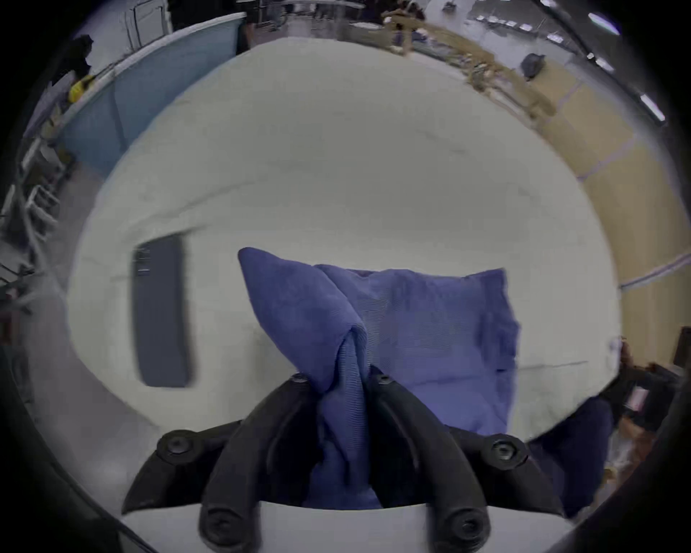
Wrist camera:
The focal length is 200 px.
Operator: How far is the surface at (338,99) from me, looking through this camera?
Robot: About 26.9 cm.
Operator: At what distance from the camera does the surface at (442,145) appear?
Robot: About 27.3 cm.
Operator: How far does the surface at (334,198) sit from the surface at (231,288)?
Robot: About 14.0 cm.
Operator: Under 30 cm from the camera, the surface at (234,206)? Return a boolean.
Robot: True
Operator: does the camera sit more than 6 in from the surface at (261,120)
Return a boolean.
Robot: True
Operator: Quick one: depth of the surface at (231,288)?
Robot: About 17.9 cm.
